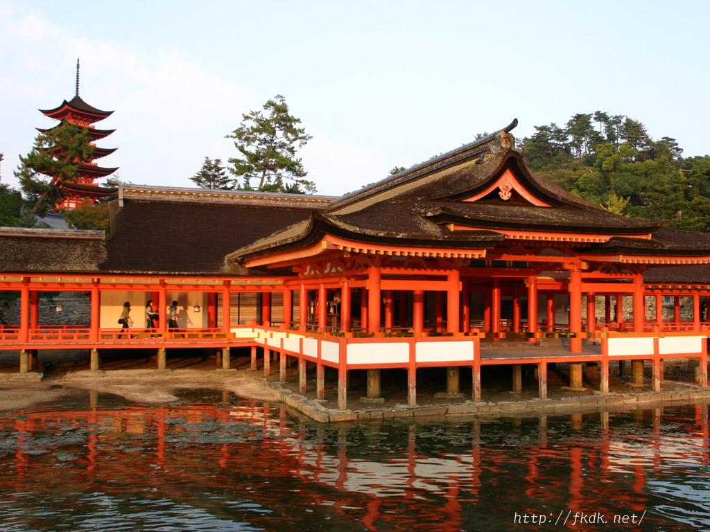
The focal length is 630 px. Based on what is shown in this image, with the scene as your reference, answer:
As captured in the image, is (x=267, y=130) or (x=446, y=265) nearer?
(x=446, y=265)

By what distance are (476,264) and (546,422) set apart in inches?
265

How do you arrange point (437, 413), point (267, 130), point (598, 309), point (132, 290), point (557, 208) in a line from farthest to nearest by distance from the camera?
point (267, 130), point (598, 309), point (132, 290), point (557, 208), point (437, 413)

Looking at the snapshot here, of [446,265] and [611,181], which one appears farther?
[611,181]

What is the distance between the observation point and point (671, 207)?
45438 millimetres

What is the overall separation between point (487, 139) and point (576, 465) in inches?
479

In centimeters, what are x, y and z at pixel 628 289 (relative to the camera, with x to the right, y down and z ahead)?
(854, 75, 1973)

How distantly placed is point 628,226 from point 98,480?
14.8 metres

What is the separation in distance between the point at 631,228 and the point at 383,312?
964 cm

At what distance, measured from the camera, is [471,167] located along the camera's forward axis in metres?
20.5

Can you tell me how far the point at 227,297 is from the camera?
24.1 m

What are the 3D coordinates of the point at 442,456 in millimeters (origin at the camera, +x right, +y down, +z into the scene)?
(1639, 3585, 11906)

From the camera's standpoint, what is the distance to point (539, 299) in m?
26.7

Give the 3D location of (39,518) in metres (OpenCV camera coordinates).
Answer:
(-4.16, 3.33, 8.33)

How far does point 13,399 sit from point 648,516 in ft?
52.6

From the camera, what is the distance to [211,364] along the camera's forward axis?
2478cm

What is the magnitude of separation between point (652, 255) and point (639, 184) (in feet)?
170

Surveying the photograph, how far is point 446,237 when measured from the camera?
49.5 ft

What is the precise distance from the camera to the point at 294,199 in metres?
32.9

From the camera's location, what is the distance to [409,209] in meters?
17.4

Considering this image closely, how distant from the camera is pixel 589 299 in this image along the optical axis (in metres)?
22.0

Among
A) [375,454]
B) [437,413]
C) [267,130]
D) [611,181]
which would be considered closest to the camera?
[375,454]

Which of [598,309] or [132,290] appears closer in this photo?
[132,290]
